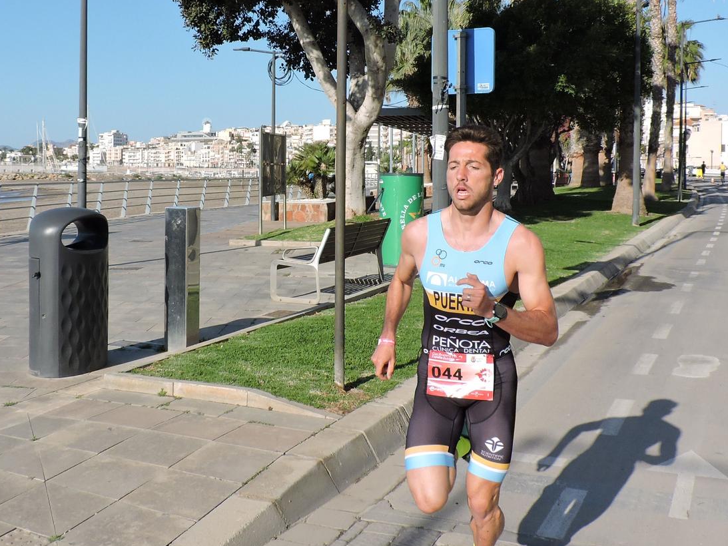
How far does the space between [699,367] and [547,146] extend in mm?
26448

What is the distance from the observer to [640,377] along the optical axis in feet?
25.1

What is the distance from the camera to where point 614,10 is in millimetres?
26637

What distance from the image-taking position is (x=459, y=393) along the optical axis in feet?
10.9

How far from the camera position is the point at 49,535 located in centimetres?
380

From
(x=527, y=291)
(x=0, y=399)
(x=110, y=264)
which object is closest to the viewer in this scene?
(x=527, y=291)

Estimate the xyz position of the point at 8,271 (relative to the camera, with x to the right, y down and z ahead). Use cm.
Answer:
(-534, -1, 1309)

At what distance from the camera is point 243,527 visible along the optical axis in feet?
12.9

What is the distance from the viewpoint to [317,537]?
163 inches

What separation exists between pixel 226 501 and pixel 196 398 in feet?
5.85

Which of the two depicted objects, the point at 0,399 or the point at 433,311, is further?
the point at 0,399

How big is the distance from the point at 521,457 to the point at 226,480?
1.90 metres

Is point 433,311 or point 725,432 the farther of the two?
point 725,432

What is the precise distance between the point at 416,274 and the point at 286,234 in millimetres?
14935

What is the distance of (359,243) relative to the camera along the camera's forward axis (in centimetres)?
991

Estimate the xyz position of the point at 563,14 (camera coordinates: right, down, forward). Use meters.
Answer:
(5.68, -7.39, 25.55)

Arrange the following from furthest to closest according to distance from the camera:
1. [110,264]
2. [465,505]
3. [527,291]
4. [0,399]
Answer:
[110,264] → [0,399] → [465,505] → [527,291]

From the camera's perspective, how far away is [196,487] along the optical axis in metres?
4.35

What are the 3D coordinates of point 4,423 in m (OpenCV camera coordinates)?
(-2.14, 0.90, 5.27)

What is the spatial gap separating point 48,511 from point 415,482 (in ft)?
5.72

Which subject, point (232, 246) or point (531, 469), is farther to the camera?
point (232, 246)

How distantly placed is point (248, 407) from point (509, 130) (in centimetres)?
2380

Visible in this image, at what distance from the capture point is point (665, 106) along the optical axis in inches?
1977
